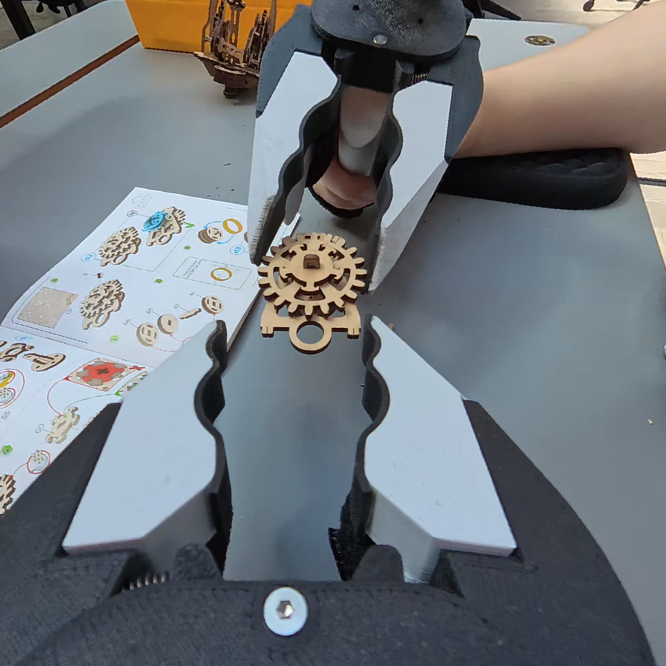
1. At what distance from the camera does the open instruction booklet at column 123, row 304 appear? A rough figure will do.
22 cm
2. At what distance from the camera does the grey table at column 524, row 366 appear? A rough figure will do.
21 cm
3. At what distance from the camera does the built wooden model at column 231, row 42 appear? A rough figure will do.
38 cm
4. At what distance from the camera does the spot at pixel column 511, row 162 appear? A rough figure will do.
30 cm
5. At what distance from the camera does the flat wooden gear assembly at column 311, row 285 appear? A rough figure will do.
14 cm
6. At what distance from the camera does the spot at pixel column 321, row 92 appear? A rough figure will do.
17 cm
